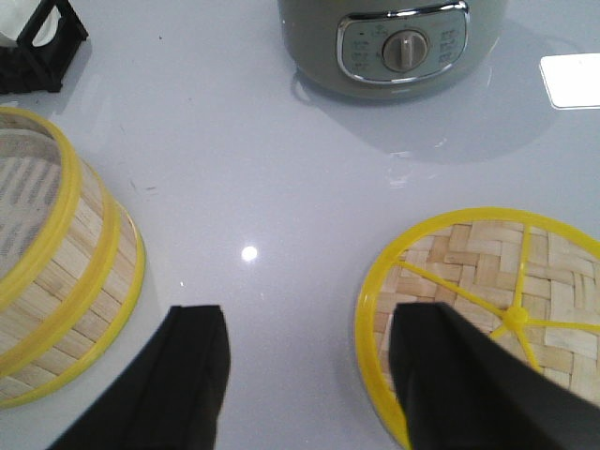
Question: Need depth of the spot at pixel (73, 155) from the camera.
(1) 0.257 metres (2) 0.362 metres (3) 0.510 metres
Answer: (2)

Question: Need depth of the spot at pixel (37, 63) from the camera.
(1) 0.564 metres (2) 0.270 metres
Answer: (1)

Question: Need depth of the spot at pixel (436, 313) from the camera.
(1) 0.207 metres (2) 0.105 metres
Answer: (2)

Question: Need depth of the spot at pixel (430, 21) from the camera.
(1) 0.410 metres (2) 0.670 metres
Answer: (1)

Question: Need depth of the spot at pixel (190, 207) from the camera.
(1) 0.821 metres (2) 0.468 metres (3) 0.153 metres (4) 0.267 metres
Answer: (2)

Question: Need depth of the spot at pixel (495, 170) from the camera.
(1) 0.234 metres (2) 0.446 metres
Answer: (2)

Question: Is distance camera to the spot at pixel (223, 27) smaller than 0.3 metres?
(1) No (2) Yes
Answer: (1)

